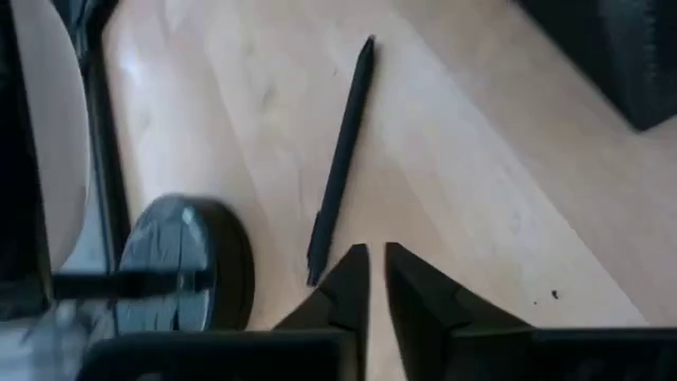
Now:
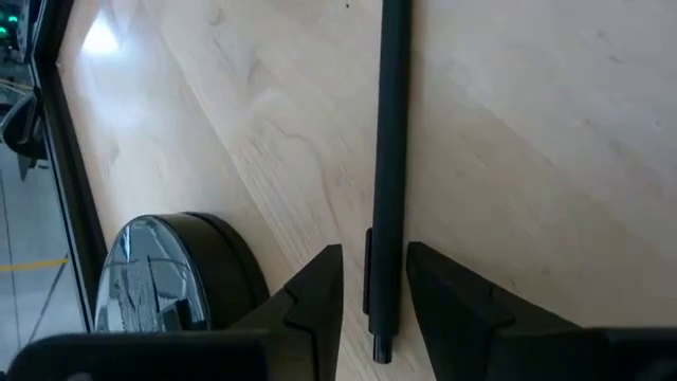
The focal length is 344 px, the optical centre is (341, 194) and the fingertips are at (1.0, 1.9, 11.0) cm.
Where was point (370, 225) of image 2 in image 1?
[319, 210]
